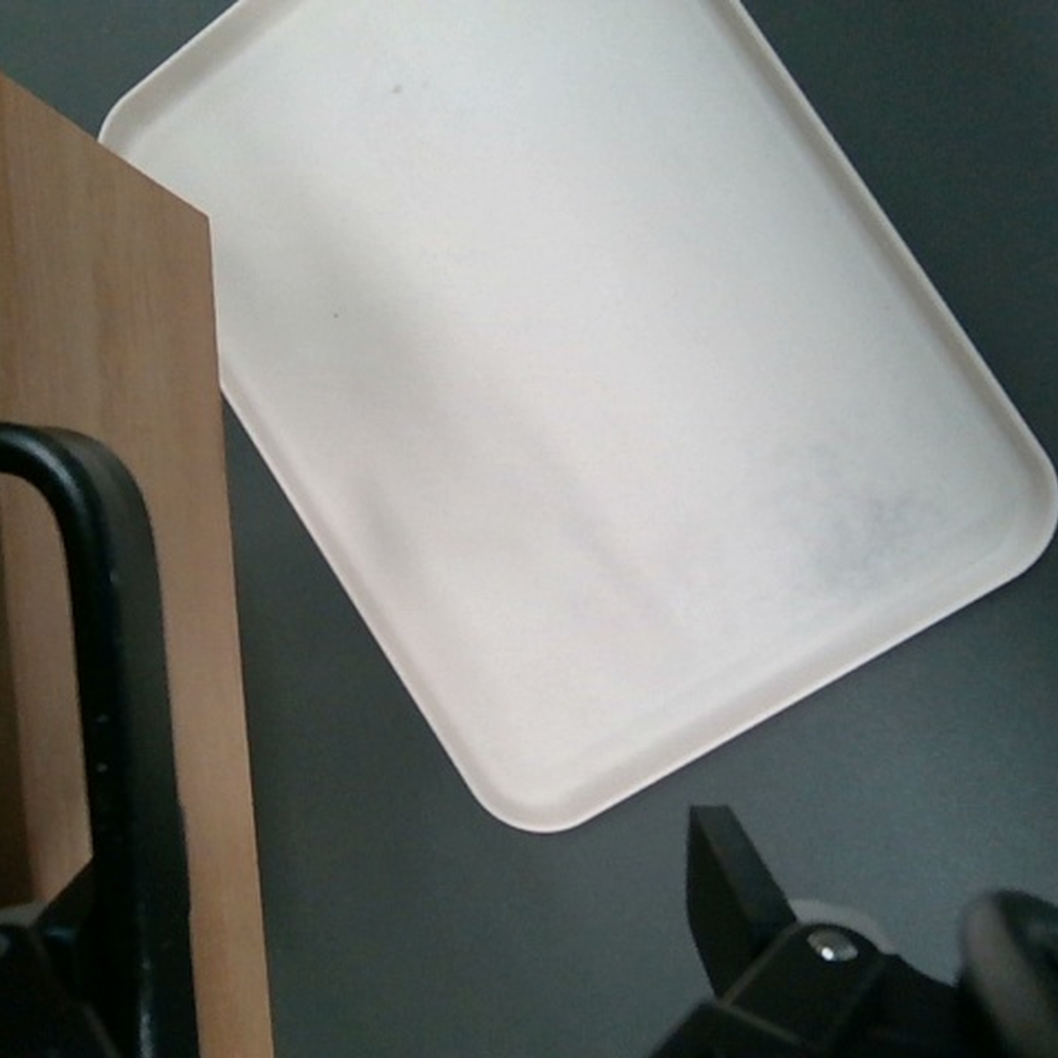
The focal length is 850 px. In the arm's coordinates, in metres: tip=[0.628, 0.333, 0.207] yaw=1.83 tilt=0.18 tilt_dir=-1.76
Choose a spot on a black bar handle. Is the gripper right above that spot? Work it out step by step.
Black bar handle: pixel (122, 730)
Where the gripper would land: (545, 625)
Offset right in the picture ≈ -0.030 m
Offset up in the picture ≈ 0.030 m, ignoring height (the point only appears below the landing spot because of the viewpoint)
Picture right, in the arm's axes = (cos(yaw), sin(yaw)) = (cos(1.83), sin(1.83)) = (-0.256, 0.967)
Picture up, in the arm's axes = (-sin(yaw), cos(yaw)) = (-0.967, -0.256)
Move = offset right × picture right + offset up × picture up = -0.030 × (-0.256, 0.967) + 0.030 × (-0.967, -0.256) = (-0.021, -0.037) m
Goal = tip + move = (0.628, 0.333) + (-0.021, -0.037) = (0.607, 0.296) m
Length of the move = √((-0.021)² + (-0.037)²) = 0.043 m
Lined up (within 0.02 m)? 0.043 ≥ 0.02, so no
